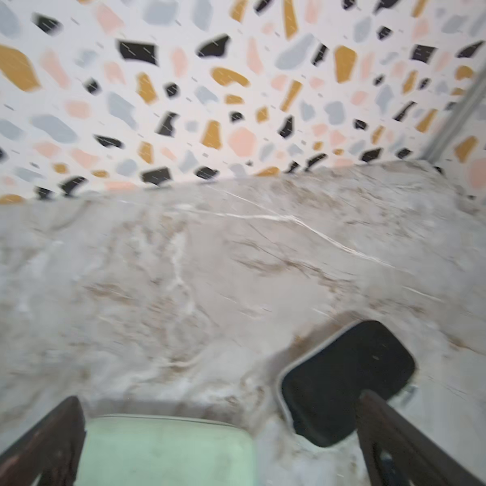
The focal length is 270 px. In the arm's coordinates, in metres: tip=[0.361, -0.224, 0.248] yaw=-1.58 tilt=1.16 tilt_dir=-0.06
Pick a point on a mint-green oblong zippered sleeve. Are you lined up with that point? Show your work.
Mint-green oblong zippered sleeve: pixel (166, 451)
Spot straight below the gripper: (197, 459)
Error right in the picture ≈ -0.029 m
Error up in the picture ≈ 0.006 m
Picture right, in the arm's axes = (cos(yaw), sin(yaw)) = (cos(-1.58), sin(-1.58)) = (-0.009, -1.000)
Picture up, in the arm's axes = (-sin(yaw), cos(yaw)) = (1.000, -0.009)
Move = error right · picture right + error up · picture up = -0.029 · (-0.009, -1.000) + 0.006 · (1.000, -0.009) = (0.006, 0.029) m
Goal = tip + move = (0.361, -0.224) + (0.006, 0.029) = (0.367, -0.195) m
Distance to move = √(0.006² + 0.029²) = 0.030 m
Lined up (within 0.02 m)? 0.030 ≥ 0.02, so no
